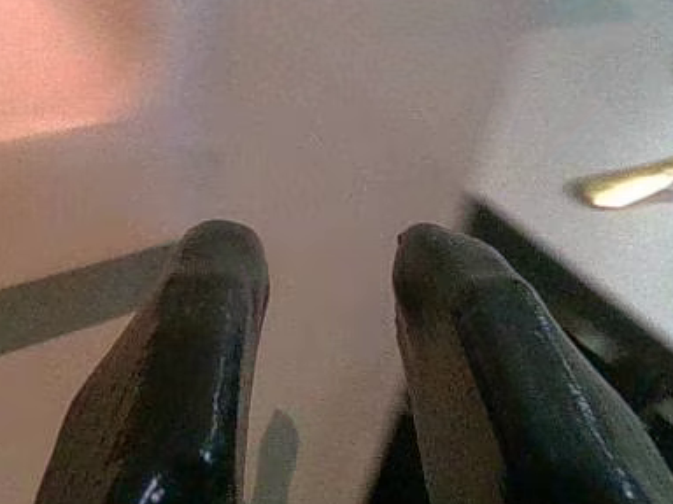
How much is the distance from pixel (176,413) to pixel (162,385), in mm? Roughly 4 mm in a straight line.
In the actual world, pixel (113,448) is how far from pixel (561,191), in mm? Close to 285 mm.
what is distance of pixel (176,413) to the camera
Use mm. It's about 62 mm away.
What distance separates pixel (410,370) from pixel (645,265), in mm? Just about 222 mm.
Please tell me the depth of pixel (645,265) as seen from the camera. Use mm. Somewhere near 287 mm.
